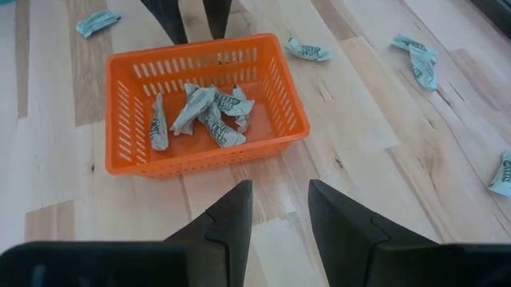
**Question:** How far should the hand move laterally to line up with the pale green packet at 497,188? Answer in a sentence.
**Answer:** I need to move sideways to line up with the pale green packet at 497,188, and the move is 215 mm to the right.

**Question:** How close are the fingertips to the orange bin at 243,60, distance-wise? Answer in a sentence.
**Answer:** The orange bin sits 183 mm from the gripper's fingertips.

**Question:** Along the approach direction, how far must the gripper still advance to reach the pale green packet at 497,188? Answer in a sentence.
**Answer:** In the pointing direction, the distance still to close between the jaws and the pale green packet at 497,188 is 114 mm.

